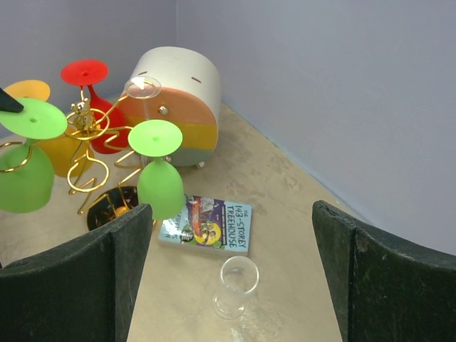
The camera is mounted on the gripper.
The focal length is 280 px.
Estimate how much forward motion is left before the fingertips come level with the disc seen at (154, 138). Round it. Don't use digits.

twenty-one centimetres

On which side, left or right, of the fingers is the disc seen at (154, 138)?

left

